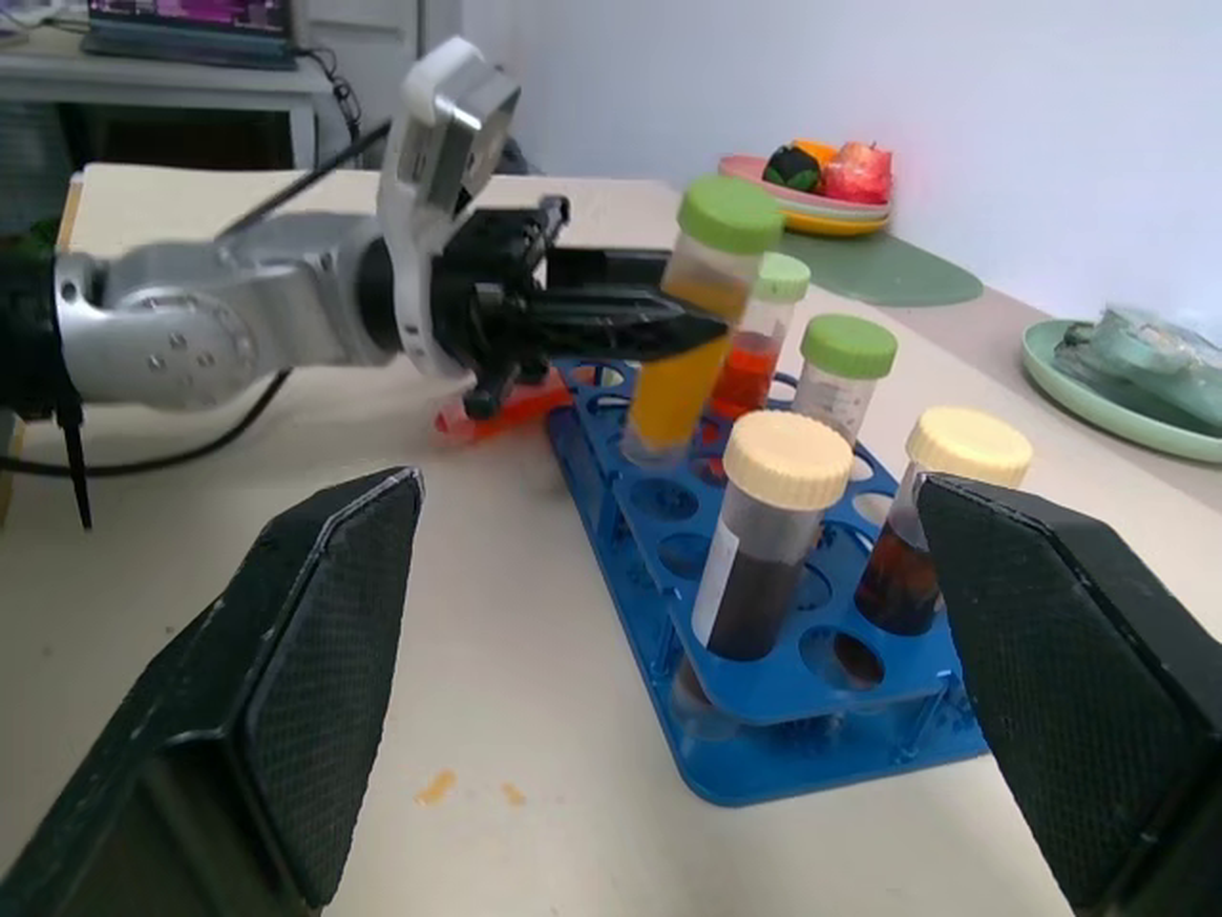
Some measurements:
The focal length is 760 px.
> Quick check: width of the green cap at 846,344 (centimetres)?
3.2
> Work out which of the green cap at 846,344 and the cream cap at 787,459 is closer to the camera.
cream cap
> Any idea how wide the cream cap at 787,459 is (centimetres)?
3.2
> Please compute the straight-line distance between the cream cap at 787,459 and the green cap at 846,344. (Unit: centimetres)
9.1
